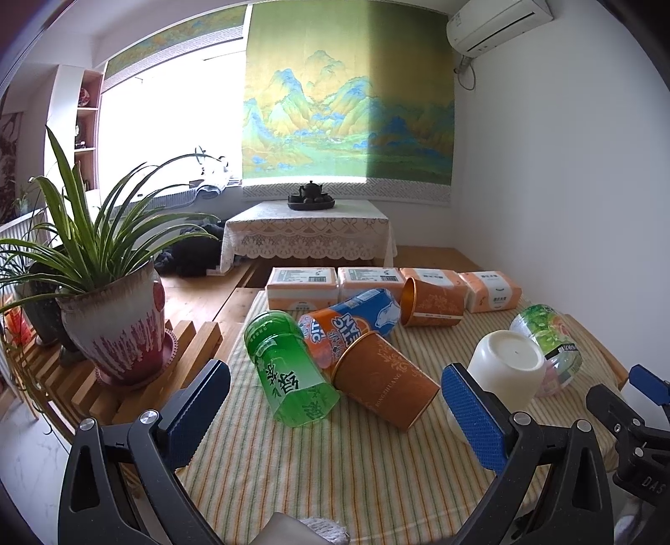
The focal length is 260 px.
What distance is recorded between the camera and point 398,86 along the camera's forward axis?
4.370ft

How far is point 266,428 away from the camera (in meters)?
0.214

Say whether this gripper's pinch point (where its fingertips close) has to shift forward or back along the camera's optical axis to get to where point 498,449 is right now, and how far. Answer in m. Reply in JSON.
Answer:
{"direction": "back", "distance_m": 0.077}

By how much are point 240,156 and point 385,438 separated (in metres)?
1.829

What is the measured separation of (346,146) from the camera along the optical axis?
1.531m

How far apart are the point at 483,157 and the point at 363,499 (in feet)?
5.830

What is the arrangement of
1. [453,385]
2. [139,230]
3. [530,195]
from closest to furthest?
[453,385] → [139,230] → [530,195]

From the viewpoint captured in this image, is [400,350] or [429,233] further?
[429,233]

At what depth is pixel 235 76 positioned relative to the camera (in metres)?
1.356

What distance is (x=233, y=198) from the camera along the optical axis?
1634 millimetres

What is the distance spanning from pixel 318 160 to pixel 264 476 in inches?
67.70

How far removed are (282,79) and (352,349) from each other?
71.94 inches

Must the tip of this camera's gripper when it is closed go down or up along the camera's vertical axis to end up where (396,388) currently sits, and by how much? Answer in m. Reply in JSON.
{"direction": "down", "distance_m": 0.053}

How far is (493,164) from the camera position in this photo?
122.7 cm

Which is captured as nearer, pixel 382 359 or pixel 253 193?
pixel 382 359

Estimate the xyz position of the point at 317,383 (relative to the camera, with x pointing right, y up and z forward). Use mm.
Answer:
(-16, -81, 203)

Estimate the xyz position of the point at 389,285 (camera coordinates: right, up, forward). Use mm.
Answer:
(85, 0, 411)

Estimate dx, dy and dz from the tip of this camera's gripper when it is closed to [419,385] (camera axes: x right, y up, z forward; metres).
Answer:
(0.071, -0.051, 0.072)

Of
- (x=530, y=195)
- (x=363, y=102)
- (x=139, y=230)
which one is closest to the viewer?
(x=139, y=230)

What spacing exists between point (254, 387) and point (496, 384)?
241 millimetres

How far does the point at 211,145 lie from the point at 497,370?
252.1cm

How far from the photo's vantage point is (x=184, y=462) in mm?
55

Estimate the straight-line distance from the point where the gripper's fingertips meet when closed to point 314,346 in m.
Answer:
0.148

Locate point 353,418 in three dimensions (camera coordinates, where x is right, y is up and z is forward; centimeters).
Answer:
(1.6, -13.1, 23.1)

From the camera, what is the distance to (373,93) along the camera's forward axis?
136.1 centimetres

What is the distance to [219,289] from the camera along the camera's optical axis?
1138 mm

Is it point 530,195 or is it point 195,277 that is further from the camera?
point 195,277
